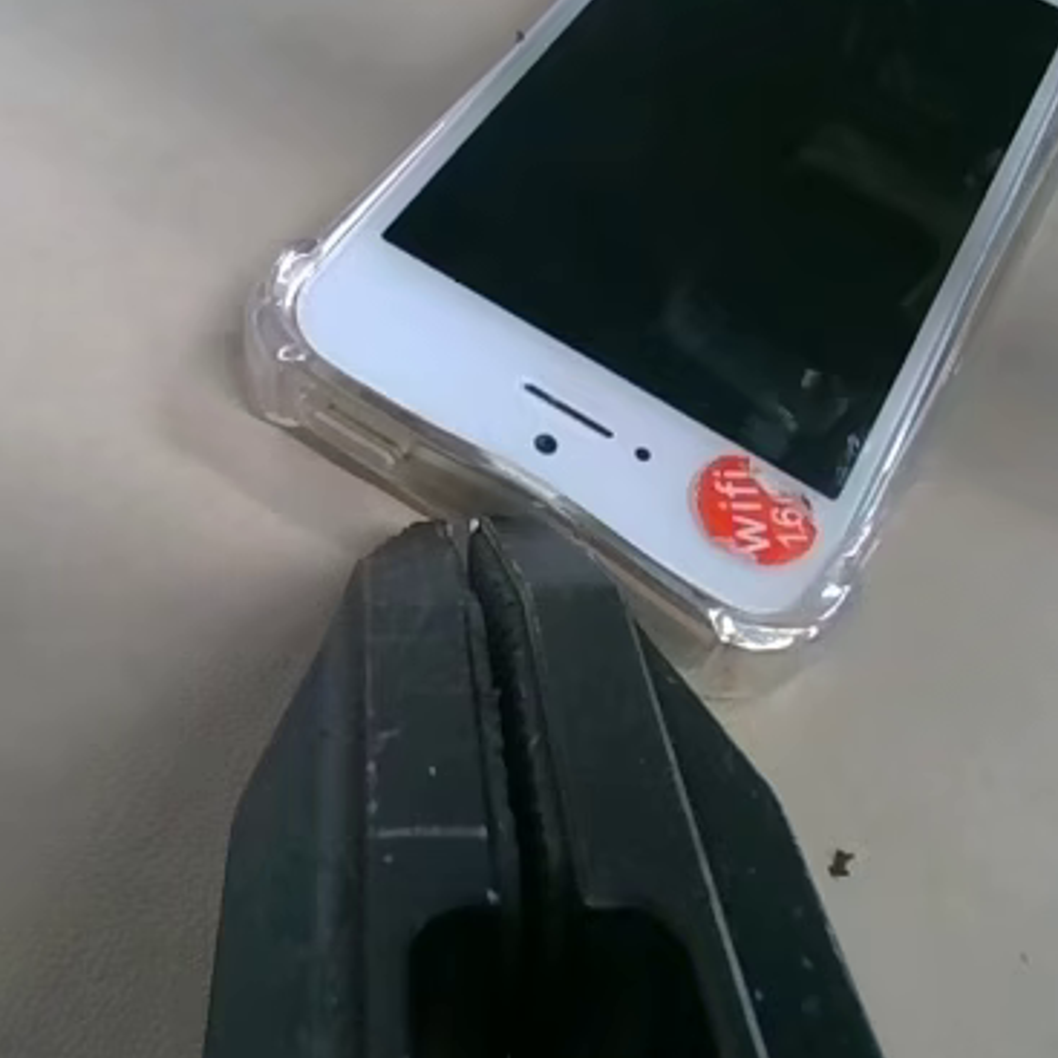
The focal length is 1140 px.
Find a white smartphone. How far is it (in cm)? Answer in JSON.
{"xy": [673, 269], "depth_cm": 11.7}
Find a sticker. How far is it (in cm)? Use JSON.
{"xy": [750, 520], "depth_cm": 10.3}
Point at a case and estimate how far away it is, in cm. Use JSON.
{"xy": [739, 655], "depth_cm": 9.9}
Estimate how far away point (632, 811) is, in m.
0.061
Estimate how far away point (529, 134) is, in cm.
12.2
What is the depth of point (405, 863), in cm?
5.8
